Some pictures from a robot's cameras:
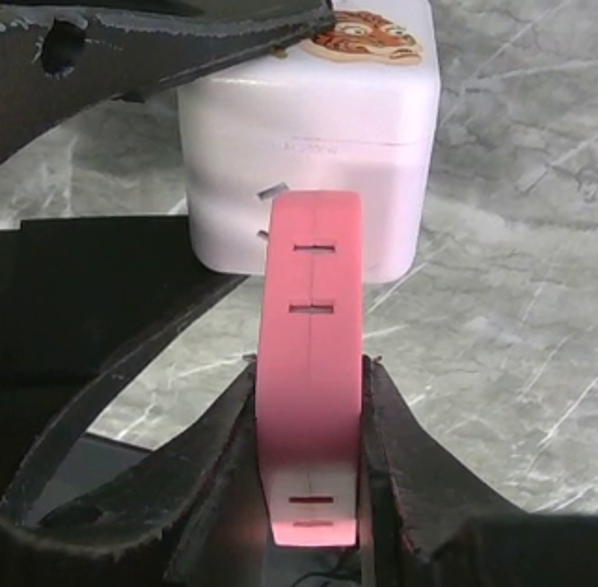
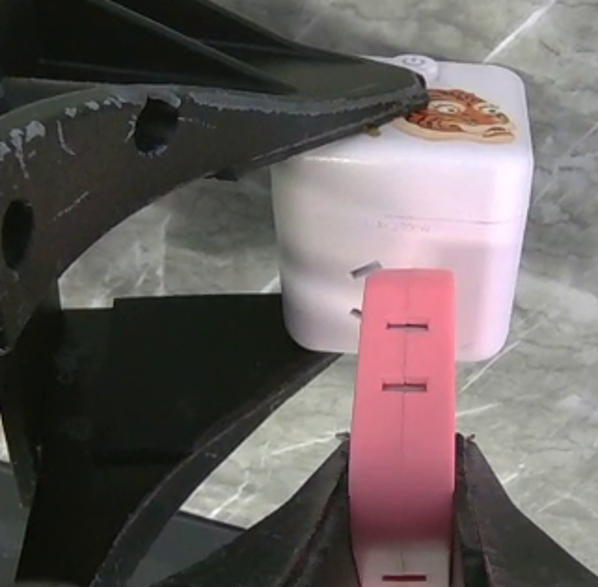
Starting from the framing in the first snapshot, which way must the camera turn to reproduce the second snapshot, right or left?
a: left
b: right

a: left

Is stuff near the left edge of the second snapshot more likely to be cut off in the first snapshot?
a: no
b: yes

b: yes

